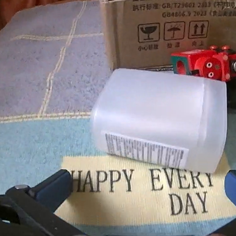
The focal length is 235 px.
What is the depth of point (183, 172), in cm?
15.7
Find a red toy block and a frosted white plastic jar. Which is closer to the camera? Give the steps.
Red toy block: at (206, 63), depth ≈ 18.2 cm
Frosted white plastic jar: at (161, 119), depth ≈ 13.7 cm
Depths: 13.7 < 18.2
Answer: frosted white plastic jar
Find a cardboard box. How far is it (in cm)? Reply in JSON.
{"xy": [201, 28], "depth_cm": 21.0}
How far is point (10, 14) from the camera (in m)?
0.573
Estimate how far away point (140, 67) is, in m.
0.230
